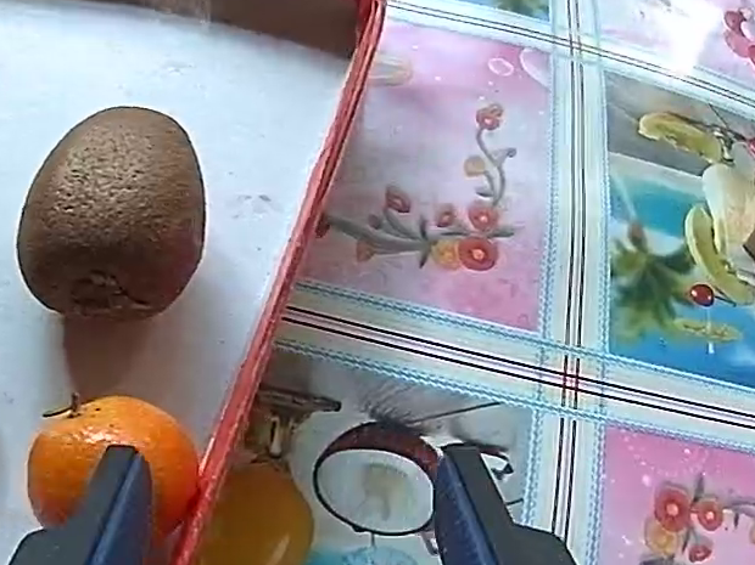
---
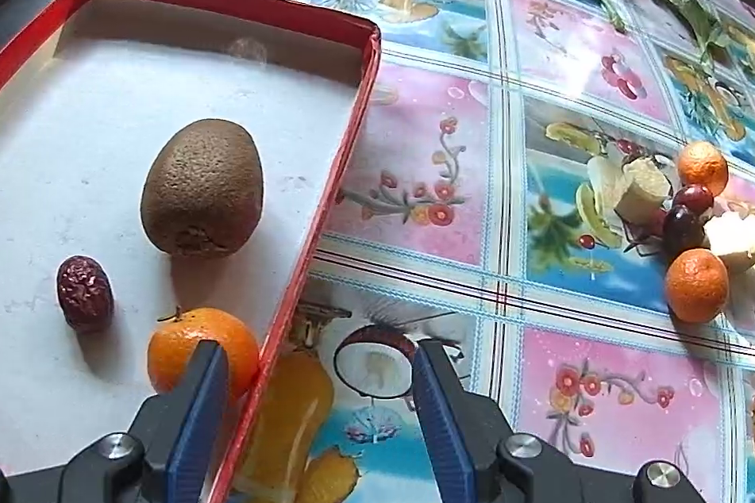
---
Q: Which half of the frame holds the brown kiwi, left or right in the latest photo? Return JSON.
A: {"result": "left"}
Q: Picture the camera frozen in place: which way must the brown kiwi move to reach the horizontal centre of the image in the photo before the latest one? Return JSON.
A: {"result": "right"}
